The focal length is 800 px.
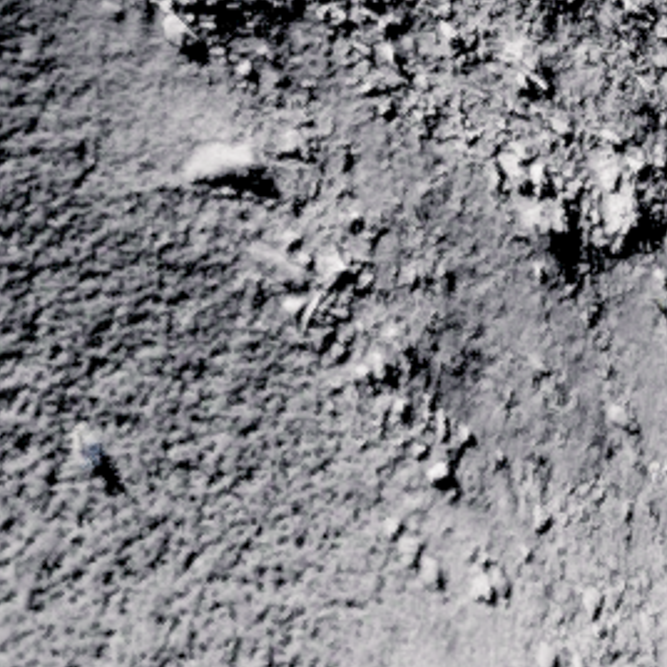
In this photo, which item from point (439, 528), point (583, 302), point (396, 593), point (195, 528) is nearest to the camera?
point (195, 528)

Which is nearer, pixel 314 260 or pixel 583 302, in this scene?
pixel 314 260

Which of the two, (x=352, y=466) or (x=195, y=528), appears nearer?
(x=195, y=528)

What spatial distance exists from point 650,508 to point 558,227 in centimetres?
38

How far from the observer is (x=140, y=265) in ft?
2.32

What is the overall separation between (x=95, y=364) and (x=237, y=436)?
0.47 ft

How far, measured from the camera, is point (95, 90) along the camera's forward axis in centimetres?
76

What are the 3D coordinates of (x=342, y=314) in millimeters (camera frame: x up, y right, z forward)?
(17, 1, 840)

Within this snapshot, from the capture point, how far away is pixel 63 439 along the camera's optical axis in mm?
590

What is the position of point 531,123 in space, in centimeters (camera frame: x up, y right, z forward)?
(30, 27, 124)

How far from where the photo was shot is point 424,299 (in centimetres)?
93

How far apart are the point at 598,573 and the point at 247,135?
0.60 m

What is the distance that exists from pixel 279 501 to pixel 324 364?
0.16m

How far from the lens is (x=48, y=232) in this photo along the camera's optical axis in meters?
0.66

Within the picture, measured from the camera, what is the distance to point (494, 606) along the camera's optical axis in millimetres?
800

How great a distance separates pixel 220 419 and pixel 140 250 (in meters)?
0.17

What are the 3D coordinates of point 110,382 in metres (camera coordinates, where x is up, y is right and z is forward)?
(-0.04, -0.19, 0.64)

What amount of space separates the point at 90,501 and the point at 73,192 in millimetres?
284

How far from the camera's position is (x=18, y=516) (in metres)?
0.54

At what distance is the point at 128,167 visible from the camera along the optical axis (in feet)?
2.44

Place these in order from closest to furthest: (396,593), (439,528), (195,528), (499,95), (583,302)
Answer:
(195,528) → (396,593) → (439,528) → (583,302) → (499,95)

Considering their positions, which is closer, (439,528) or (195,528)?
(195,528)

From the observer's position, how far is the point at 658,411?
44.0 inches
